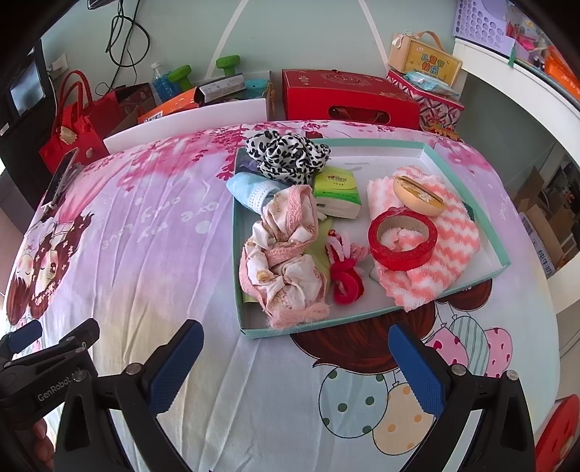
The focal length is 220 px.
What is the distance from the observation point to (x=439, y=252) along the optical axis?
0.17 m

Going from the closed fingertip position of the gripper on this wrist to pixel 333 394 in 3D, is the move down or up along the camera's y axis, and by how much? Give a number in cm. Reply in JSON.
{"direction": "down", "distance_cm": 7.2}

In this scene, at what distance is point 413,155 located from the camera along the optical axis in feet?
0.99

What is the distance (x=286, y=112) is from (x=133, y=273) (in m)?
0.45

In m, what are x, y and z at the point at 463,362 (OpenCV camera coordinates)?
(0.162, 0.101, 0.148)

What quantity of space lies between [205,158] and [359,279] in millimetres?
287

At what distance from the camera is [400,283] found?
0.520ft

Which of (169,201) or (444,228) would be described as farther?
(169,201)

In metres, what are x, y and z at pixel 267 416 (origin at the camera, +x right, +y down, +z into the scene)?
(-0.020, 0.123, 0.139)

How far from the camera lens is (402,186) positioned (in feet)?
0.54

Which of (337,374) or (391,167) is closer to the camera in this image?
(337,374)

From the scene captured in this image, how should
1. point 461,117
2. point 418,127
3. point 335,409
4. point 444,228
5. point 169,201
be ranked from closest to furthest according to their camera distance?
point 335,409, point 444,228, point 169,201, point 418,127, point 461,117

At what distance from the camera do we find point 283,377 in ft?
0.51

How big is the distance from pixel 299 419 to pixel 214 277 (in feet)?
0.48

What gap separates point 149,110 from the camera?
50.1 cm

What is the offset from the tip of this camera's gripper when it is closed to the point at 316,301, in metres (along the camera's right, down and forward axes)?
(0.015, -0.004, 0.027)

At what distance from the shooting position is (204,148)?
1.047 feet

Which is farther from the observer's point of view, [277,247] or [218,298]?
[218,298]

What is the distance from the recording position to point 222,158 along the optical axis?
0.992ft

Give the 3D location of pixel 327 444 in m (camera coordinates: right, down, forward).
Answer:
(0.026, 0.145, 0.126)

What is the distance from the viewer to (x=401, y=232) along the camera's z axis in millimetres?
178

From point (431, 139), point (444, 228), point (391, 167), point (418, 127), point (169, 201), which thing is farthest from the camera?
point (418, 127)

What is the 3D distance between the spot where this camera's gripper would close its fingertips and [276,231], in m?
0.06

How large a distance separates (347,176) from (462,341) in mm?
214

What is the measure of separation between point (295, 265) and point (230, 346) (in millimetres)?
88

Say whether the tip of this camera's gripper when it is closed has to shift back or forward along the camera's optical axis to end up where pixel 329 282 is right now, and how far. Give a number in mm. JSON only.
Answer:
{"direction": "forward", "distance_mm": 53}

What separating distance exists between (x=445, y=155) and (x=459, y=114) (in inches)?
13.90
